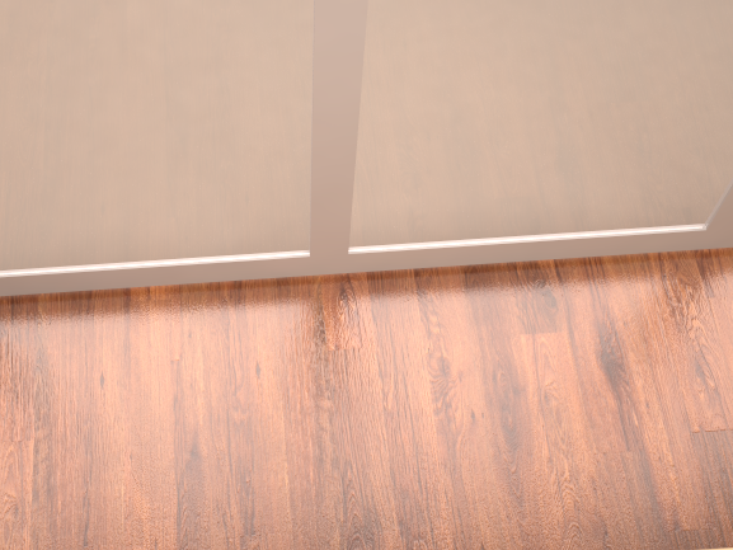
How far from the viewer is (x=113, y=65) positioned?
217cm

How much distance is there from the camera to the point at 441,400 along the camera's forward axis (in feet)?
9.29

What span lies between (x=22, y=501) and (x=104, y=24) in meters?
1.21

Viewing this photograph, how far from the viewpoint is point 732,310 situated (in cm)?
300

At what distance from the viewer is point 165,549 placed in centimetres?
260

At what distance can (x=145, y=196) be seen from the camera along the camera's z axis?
101 inches

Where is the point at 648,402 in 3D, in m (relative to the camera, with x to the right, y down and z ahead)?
(0.70, 0.32, 2.86)

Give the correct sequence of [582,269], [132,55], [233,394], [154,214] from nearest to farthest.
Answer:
[132,55] → [154,214] → [233,394] → [582,269]

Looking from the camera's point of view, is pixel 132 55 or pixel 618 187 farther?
pixel 618 187

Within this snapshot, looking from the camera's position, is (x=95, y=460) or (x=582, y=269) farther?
(x=582, y=269)

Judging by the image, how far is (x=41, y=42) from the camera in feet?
6.85

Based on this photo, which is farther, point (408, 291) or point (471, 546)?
point (408, 291)

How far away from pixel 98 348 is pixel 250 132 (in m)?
0.80

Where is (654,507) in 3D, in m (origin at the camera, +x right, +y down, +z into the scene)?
(0.68, 0.56, 2.73)

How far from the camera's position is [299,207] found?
2.68 m

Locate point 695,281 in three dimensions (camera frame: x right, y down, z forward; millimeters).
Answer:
(860, 19, 3043)

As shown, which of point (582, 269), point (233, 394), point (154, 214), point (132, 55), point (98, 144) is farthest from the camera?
point (582, 269)

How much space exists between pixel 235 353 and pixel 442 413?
55cm

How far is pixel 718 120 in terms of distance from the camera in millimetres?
2567

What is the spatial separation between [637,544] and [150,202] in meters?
1.39

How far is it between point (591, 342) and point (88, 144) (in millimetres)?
1375

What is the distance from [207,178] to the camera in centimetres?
254

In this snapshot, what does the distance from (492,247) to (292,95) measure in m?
0.83
